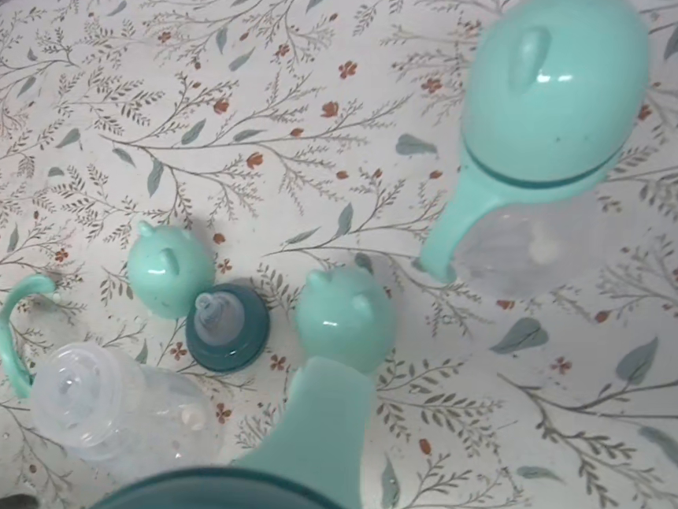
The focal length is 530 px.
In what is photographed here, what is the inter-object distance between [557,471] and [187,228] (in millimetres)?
318

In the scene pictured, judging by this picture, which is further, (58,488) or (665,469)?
(58,488)

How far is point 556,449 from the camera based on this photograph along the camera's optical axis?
33.8 centimetres

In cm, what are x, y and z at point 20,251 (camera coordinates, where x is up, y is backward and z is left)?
(0.6, -47.7, 31.8)

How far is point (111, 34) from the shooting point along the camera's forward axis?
1.947ft

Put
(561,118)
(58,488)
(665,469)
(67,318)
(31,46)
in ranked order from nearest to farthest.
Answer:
1. (561,118)
2. (665,469)
3. (58,488)
4. (67,318)
5. (31,46)

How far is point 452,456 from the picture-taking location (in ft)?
1.124

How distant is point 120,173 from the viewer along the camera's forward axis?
19.60 inches

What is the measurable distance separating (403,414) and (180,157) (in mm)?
297

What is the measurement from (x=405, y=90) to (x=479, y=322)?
198 mm

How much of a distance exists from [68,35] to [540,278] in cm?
57.0

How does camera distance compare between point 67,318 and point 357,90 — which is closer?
point 67,318

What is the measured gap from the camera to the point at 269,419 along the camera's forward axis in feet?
1.214

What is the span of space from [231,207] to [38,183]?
23.0 centimetres

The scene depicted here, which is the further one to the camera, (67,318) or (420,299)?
(67,318)

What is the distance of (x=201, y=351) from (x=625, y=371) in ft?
0.875

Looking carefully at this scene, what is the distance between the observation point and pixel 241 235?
443 mm

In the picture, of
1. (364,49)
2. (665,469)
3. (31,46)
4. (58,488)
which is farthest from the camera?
(31,46)

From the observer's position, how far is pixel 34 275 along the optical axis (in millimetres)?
436

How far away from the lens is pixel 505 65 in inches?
9.56

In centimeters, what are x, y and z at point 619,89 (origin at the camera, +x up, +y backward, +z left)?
(5.4, -23.4, -9.8)

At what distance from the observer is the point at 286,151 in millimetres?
473

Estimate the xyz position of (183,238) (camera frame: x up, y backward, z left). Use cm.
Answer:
(1.2, -40.2, 12.2)
